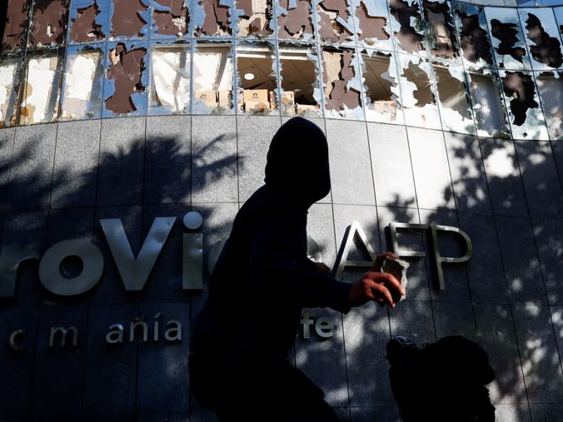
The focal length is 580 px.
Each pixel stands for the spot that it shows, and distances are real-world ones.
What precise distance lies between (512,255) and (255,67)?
229 inches

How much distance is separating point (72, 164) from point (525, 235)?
27.2 ft

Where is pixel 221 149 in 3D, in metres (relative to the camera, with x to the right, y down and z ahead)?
(-1.03, -1.07, 9.95)

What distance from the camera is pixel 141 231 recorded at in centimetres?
934

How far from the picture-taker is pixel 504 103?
11.9 meters

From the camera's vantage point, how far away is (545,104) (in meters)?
12.1

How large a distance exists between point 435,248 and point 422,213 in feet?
2.34

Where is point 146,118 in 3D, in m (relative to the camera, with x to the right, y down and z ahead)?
(-2.38, -1.63, 10.10)

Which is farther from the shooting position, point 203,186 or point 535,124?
point 535,124

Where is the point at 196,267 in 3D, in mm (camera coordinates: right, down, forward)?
(-1347, 893, 9034)

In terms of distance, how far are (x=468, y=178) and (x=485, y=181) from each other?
38cm

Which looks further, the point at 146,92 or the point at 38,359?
the point at 146,92

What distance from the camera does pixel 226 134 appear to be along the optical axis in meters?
10.0

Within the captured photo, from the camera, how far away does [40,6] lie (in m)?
11.1

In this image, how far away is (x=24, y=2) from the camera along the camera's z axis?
11272 mm

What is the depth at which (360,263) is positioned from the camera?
950cm

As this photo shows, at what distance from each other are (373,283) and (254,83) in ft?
28.8

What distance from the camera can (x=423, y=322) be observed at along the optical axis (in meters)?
9.50

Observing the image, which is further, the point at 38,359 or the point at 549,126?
the point at 549,126

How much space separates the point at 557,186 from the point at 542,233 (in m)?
1.14

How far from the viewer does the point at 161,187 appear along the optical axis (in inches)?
378
